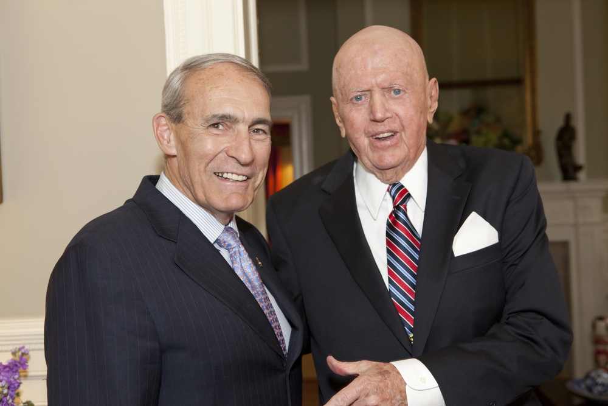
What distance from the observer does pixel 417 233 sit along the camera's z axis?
1655 millimetres

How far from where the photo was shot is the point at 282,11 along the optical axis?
6457 millimetres

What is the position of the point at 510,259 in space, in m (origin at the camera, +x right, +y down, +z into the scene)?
(0.56, 0.15, 1.58)

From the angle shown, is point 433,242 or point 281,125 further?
point 281,125

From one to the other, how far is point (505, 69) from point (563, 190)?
1.31 m

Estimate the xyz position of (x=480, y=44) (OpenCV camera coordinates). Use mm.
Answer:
(1759, -1574, 5781)

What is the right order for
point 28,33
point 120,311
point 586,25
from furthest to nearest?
point 586,25 > point 28,33 > point 120,311

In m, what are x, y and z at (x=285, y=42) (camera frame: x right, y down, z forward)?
(-0.21, -1.79, 6.46)

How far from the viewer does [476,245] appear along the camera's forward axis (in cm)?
157

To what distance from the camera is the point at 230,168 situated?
1468mm

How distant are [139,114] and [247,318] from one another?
2.92 ft

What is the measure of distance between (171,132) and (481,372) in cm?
99

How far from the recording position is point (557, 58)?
5.62 metres

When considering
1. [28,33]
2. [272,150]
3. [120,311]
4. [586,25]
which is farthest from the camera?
[272,150]

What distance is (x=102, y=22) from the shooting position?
75.1 inches

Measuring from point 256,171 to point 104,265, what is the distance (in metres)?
0.49

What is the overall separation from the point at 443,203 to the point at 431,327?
348 millimetres

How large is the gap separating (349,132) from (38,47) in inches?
41.9

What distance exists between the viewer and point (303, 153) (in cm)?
642

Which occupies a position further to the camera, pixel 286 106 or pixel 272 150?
pixel 272 150

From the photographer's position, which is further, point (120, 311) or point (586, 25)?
point (586, 25)

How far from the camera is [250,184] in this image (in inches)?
60.2

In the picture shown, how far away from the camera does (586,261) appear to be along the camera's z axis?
5.52 m
